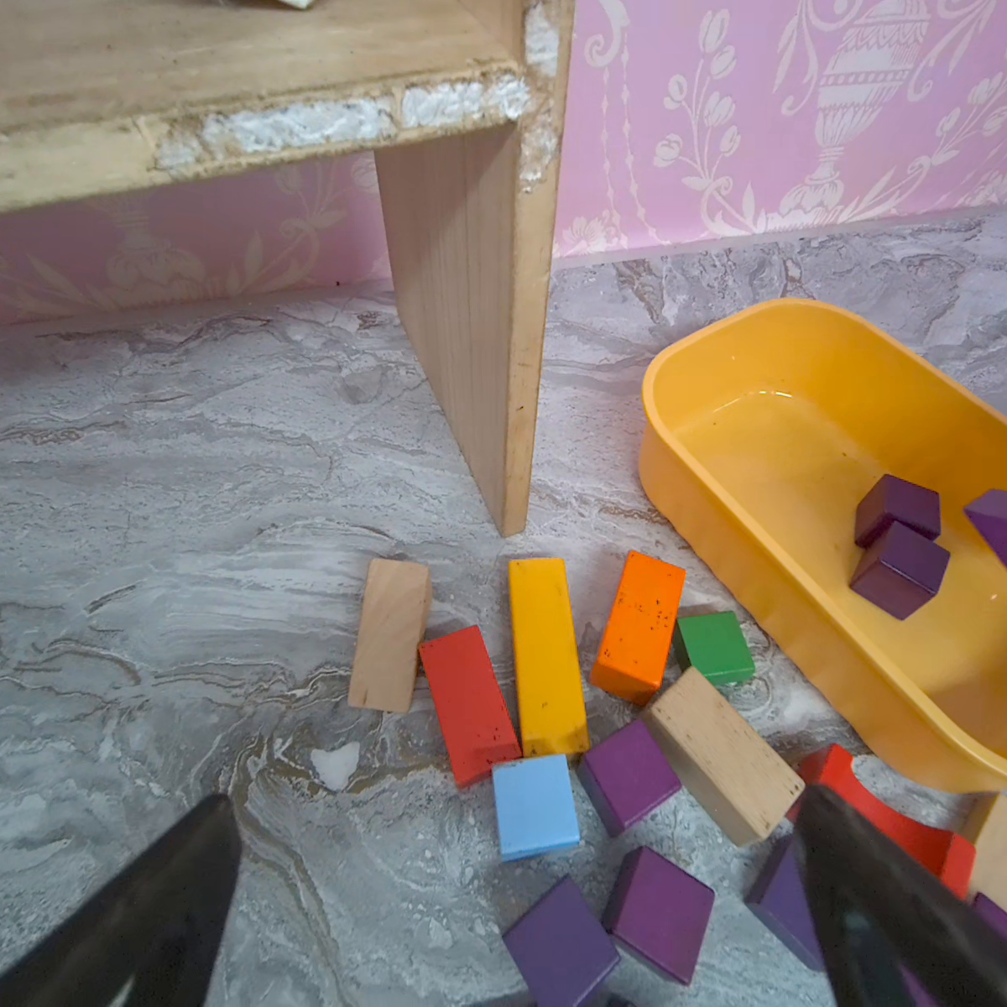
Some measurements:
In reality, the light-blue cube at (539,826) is 1.2 in wide.
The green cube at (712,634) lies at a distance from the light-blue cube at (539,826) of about 4.7 in.
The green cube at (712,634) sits 10.8 in from the camera.
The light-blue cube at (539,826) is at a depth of 8.4 in.
